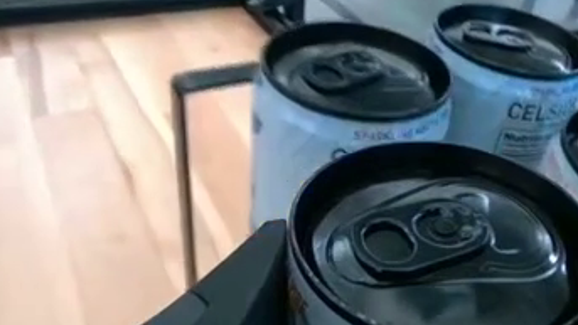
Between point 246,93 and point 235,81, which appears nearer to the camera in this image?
point 235,81

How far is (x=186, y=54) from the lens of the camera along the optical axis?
1.838ft

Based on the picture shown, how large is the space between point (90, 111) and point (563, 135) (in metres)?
0.41

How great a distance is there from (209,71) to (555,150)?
11.1cm

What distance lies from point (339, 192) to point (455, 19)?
0.12m

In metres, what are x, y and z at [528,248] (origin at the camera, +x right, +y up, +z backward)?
(0.042, -0.015, -0.091)

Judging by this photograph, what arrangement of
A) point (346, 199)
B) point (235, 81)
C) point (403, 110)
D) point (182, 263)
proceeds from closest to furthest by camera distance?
1. point (346, 199)
2. point (403, 110)
3. point (235, 81)
4. point (182, 263)

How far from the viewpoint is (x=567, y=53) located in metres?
0.18

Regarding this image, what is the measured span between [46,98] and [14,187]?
0.11 meters

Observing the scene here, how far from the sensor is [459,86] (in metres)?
0.17

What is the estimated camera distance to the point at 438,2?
285.6 centimetres

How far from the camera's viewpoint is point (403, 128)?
5.43 inches

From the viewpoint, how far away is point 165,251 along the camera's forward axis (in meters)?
0.36

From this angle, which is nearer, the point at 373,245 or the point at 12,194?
the point at 373,245

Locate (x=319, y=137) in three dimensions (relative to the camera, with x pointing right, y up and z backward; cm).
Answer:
(0.8, 0.6, -14.0)

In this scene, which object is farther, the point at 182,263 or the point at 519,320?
the point at 182,263

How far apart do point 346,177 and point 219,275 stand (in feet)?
0.11

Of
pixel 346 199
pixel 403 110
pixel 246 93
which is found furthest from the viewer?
pixel 246 93

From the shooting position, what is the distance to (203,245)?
36.7 centimetres

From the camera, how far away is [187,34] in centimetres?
59.3

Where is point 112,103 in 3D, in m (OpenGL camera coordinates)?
(-0.144, 0.049, -0.485)

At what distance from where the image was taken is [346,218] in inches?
3.89
